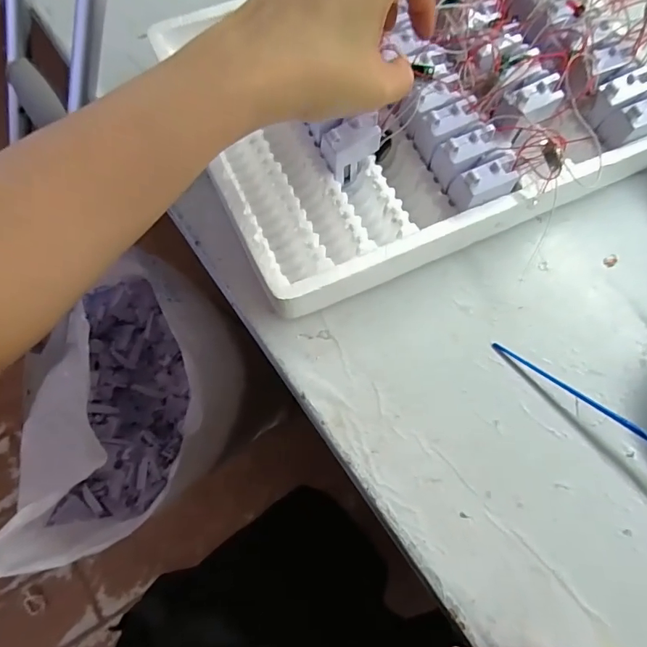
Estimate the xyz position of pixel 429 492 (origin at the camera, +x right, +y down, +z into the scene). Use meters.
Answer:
(0.069, 0.110, 0.285)

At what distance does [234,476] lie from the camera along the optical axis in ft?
3.332

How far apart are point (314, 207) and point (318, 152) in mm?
38

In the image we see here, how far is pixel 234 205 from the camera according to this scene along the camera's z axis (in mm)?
308

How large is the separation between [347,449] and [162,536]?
0.821m

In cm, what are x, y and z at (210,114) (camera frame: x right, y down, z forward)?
(-5.4, -9.9, 22.6)

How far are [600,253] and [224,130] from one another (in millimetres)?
290

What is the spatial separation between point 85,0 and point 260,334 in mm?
261

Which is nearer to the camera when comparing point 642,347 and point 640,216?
point 642,347

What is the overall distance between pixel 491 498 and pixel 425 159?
24.1 centimetres

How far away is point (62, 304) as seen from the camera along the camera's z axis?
0.795 ft

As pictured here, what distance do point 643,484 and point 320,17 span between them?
33.4cm

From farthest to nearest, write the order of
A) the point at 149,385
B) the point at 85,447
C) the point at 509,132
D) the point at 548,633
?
the point at 149,385 > the point at 85,447 > the point at 509,132 > the point at 548,633

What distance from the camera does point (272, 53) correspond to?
0.228 m

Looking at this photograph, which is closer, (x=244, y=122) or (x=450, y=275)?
(x=244, y=122)

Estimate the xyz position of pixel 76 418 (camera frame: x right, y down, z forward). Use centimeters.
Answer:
(-30.2, 11.8, 55.6)

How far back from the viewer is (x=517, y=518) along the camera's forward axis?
0.280m

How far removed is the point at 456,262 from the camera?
13.48 inches

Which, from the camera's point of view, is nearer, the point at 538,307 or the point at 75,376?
the point at 538,307

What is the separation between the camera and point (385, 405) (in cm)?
30.5

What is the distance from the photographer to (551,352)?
321 mm

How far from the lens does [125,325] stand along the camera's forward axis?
0.735 meters

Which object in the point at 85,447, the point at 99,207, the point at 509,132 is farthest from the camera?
the point at 85,447
